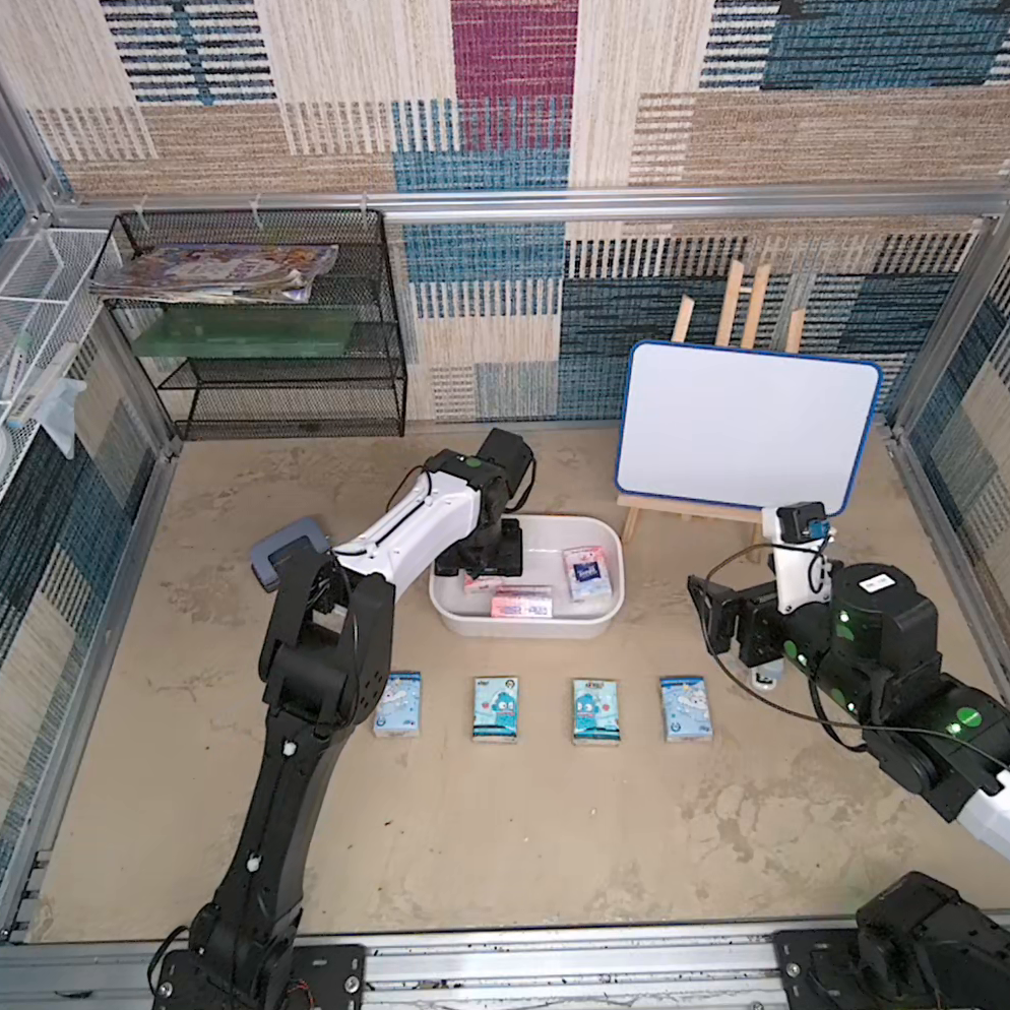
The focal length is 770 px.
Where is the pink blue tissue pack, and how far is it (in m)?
(588, 576), 1.015 m
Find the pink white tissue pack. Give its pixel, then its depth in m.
(504, 606), 0.927 m
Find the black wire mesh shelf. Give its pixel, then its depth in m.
(267, 323), 1.085 m
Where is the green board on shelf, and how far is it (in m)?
(175, 329), 1.017 m
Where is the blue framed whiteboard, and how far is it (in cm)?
(695, 422), 95.4 cm
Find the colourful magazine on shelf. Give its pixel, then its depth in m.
(246, 272), 0.872 m
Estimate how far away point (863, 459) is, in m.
0.956
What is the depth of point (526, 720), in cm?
90.8
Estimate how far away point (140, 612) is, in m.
1.033
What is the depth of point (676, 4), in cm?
79.8
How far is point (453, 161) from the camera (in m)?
0.932
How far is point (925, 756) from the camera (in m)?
0.527
